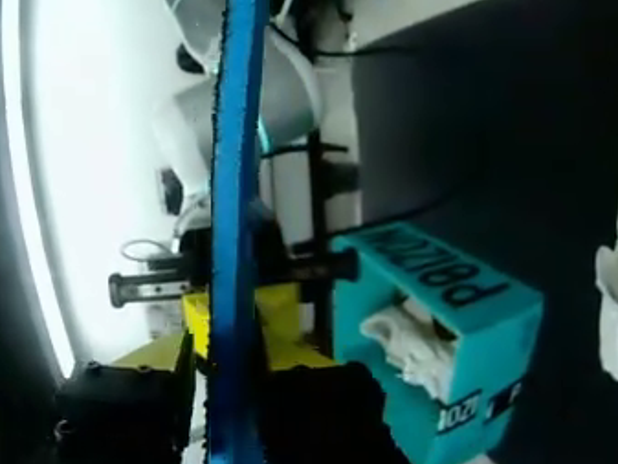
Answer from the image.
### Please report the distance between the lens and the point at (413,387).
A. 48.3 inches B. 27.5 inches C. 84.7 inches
B

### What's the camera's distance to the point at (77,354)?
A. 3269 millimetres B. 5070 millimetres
A

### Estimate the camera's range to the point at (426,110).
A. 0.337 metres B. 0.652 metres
B

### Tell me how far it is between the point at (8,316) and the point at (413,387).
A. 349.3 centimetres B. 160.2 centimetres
A

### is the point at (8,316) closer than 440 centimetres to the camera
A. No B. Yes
B

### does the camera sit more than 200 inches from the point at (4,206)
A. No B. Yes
A

